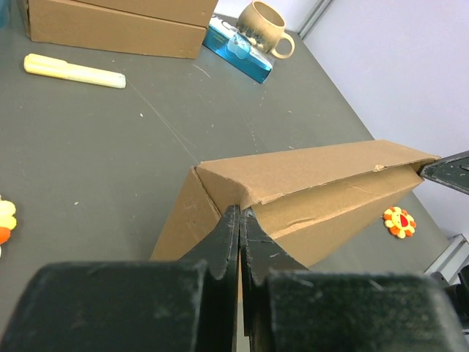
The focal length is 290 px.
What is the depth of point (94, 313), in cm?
3.1
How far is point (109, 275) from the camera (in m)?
0.034
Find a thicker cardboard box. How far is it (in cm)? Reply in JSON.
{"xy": [67, 22], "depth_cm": 38.1}
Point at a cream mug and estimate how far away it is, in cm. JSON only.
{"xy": [259, 23], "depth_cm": 58.0}
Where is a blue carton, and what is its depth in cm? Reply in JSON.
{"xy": [223, 39], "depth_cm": 57.0}
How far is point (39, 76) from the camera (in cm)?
35.8
